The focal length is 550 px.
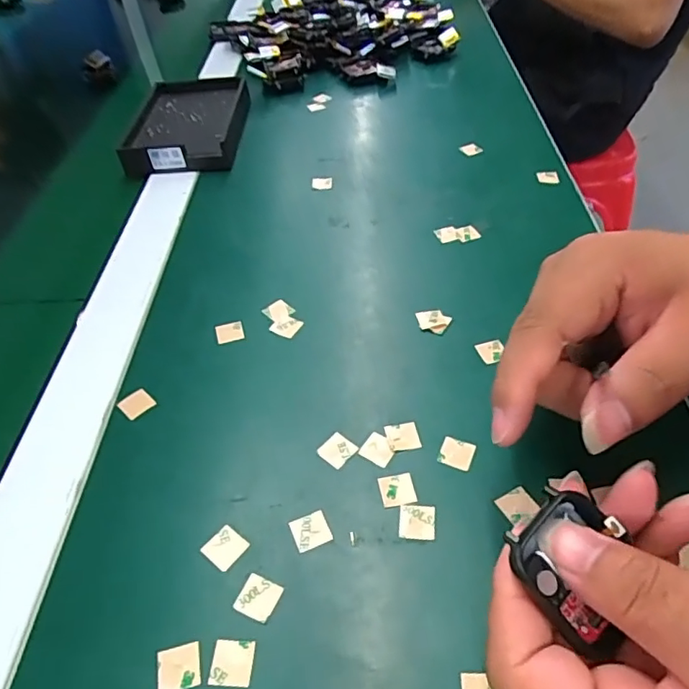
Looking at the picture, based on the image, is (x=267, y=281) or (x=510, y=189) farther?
(x=510, y=189)

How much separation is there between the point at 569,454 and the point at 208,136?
1.266 ft

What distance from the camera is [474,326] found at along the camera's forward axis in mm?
318

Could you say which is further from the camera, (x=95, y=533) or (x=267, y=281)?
(x=267, y=281)

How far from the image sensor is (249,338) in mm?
325

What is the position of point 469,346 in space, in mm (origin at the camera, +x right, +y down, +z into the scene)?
(70, 1, 307)

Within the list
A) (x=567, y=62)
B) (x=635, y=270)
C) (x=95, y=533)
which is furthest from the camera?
(x=567, y=62)

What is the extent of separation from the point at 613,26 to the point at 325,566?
857 mm

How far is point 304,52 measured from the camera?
1.927 feet

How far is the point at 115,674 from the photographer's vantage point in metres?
0.204

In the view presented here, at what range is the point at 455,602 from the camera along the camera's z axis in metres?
0.215

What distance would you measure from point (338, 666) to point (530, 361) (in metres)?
0.134

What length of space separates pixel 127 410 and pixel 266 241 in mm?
159

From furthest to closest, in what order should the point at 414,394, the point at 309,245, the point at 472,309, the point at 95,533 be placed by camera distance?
the point at 309,245
the point at 472,309
the point at 414,394
the point at 95,533

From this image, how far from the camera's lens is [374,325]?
1.065ft

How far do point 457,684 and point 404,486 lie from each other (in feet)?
0.266

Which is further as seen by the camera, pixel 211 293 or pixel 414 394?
pixel 211 293

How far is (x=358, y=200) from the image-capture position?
41.6 cm

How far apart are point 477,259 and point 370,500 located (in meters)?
0.189

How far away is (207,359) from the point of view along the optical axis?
313 millimetres

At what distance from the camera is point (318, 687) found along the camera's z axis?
198 mm

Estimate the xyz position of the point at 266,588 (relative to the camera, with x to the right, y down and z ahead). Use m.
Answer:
(-0.032, 0.100, 0.223)

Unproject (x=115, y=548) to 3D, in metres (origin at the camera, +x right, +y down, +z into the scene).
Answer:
(-0.099, 0.088, 0.238)
